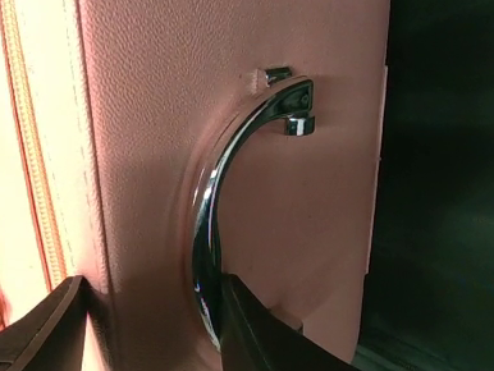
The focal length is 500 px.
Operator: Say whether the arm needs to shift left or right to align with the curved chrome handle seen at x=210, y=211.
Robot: right
